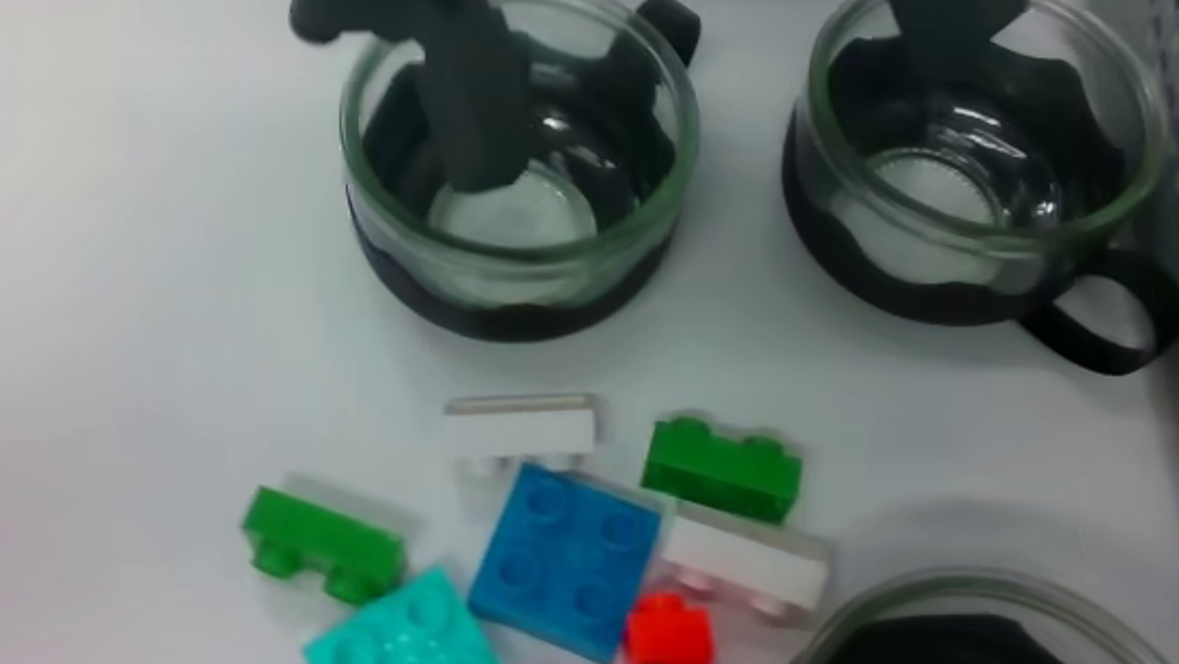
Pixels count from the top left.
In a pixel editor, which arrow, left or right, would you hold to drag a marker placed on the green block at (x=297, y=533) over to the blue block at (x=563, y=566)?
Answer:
Right.
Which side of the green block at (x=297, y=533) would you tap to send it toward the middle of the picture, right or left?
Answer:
Left.
